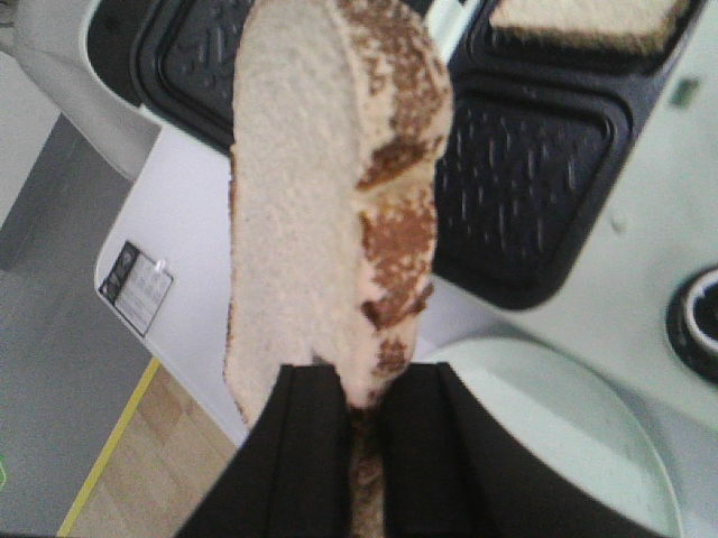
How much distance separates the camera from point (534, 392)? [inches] ~12.6 in.
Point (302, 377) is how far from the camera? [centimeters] ~10.9 cm.
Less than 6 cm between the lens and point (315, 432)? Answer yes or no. No.
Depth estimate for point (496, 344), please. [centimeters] ~33.1 cm.
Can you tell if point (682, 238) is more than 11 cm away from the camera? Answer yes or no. Yes.
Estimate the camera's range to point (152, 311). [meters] ~0.593 m.
